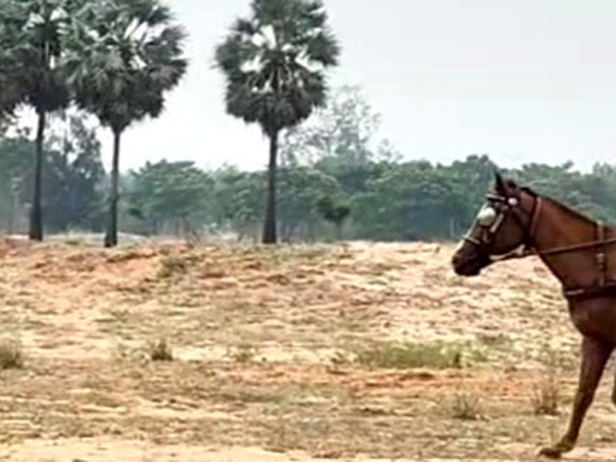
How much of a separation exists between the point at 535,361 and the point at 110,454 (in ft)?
50.7

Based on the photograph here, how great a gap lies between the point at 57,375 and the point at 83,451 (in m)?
8.66

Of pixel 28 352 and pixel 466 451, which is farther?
pixel 28 352

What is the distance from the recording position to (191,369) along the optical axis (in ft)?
80.1

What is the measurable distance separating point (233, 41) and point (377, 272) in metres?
30.5

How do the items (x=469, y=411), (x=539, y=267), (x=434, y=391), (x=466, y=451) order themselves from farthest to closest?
(x=539, y=267)
(x=434, y=391)
(x=469, y=411)
(x=466, y=451)

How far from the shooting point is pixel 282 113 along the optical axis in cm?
6309

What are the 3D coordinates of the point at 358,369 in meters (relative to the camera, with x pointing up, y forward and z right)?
(-1.66, 25.22, 0.60)

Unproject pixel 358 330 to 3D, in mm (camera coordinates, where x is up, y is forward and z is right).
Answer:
(-1437, 30398, 725)

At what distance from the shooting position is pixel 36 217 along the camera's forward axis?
197ft

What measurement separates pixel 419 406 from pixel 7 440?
572 cm

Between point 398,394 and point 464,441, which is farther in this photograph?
point 398,394

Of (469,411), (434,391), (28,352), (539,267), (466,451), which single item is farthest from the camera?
(539,267)

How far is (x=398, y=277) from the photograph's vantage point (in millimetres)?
34470

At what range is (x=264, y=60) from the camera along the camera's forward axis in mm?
63833

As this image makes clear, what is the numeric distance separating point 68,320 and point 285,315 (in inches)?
125

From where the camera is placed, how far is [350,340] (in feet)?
96.7

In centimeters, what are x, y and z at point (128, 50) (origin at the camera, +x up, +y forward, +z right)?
(536, 6336, -532)

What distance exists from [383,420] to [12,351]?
298 inches

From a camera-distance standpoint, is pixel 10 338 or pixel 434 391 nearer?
pixel 434 391

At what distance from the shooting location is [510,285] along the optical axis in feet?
111

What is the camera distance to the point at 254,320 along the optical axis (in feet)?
102

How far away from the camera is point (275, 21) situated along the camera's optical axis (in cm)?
6409
